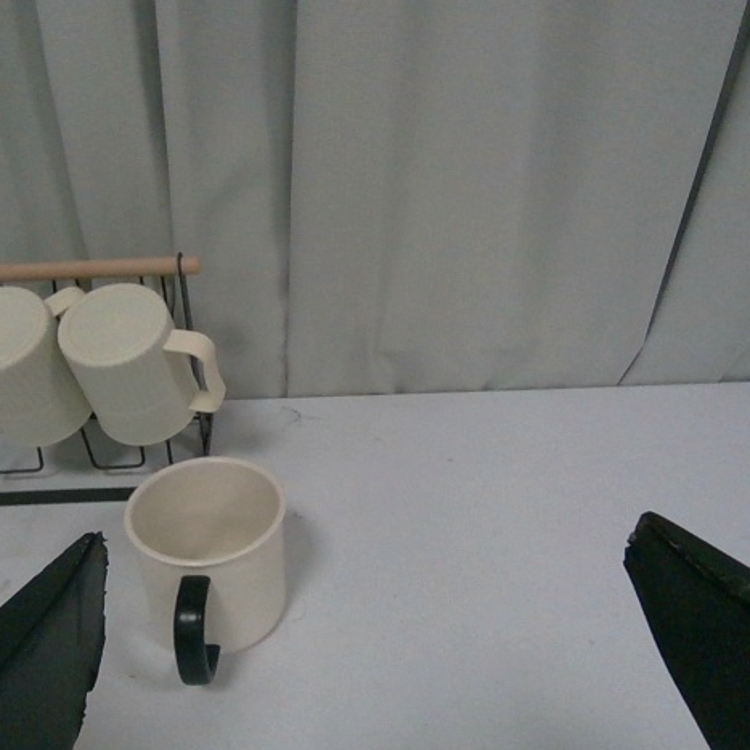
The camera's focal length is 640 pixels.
State the distance between the gripper fingertips and the cup at pixel <204, 517>. [cm] 34.8 cm
